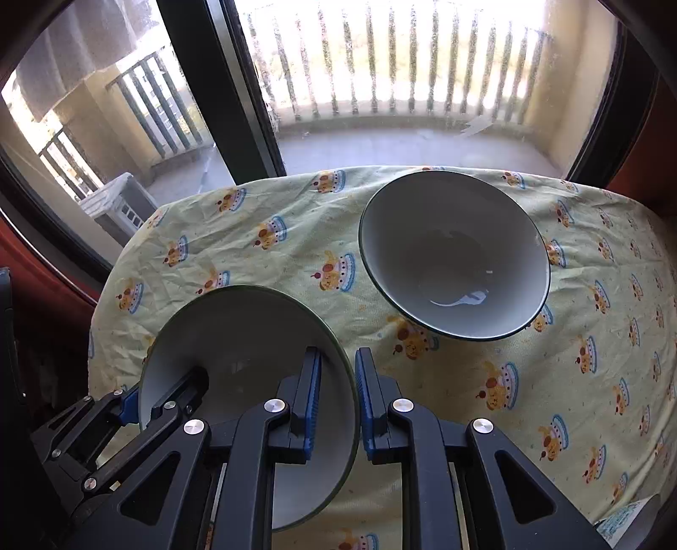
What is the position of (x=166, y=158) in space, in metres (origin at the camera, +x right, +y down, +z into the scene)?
(-1.496, -1.163, 1.727)

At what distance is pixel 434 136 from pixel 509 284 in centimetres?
178.8

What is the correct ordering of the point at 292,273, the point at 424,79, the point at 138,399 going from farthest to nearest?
the point at 424,79
the point at 292,273
the point at 138,399

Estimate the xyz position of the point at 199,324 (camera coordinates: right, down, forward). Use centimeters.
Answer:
(-7.6, 1.9, 13.0)

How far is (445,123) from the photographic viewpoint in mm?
1540

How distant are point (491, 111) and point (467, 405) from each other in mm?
2202

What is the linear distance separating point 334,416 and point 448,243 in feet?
0.47

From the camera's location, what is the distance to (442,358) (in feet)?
0.58

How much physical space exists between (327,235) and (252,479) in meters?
0.21

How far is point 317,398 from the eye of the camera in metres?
0.09

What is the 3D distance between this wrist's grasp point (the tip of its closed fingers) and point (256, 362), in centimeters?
4.7

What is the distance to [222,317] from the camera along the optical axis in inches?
5.15

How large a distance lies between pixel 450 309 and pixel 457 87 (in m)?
1.99

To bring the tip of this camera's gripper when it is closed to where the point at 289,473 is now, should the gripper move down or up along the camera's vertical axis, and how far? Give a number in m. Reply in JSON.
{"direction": "down", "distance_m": 0.057}

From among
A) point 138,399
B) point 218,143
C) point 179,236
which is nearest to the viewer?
point 138,399

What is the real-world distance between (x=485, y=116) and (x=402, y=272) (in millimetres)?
2146

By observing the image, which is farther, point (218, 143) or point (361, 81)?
point (361, 81)

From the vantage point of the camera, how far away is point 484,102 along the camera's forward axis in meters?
1.34

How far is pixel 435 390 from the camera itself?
16.6cm

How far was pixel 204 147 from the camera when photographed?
1.68 metres

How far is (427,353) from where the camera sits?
0.18 m

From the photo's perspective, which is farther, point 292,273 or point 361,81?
point 361,81

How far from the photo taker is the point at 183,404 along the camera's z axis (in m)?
0.11

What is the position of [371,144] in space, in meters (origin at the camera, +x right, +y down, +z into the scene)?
(0.223, -0.934, 1.471)

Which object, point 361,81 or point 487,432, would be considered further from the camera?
point 361,81

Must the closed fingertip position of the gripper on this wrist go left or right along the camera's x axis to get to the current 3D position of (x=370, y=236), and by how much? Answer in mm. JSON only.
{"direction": "right", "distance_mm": 19}

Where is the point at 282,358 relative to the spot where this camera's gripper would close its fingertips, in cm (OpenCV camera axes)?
(-2.9, 0.0, 0.2)
